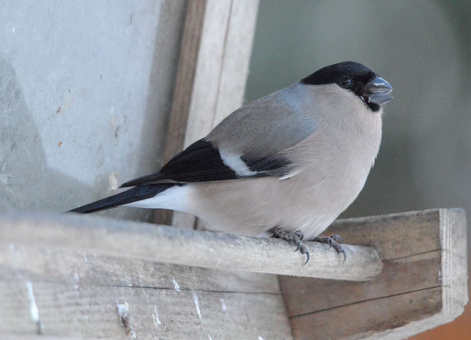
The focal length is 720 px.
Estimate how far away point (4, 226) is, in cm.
18.7
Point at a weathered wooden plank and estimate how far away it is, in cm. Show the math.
Position in the image: (362, 291)
Endpoints: (287, 300), (438, 269)
Apparent span = sqrt((438 - 287)^2 + (300 - 269)^2) = 154 px
True span: about 6.6 cm
Distance = focal length * true span / apparent span = 720 * 6.6 / 154 = 30.9 cm
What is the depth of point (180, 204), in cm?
30.9
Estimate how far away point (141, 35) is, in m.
0.313
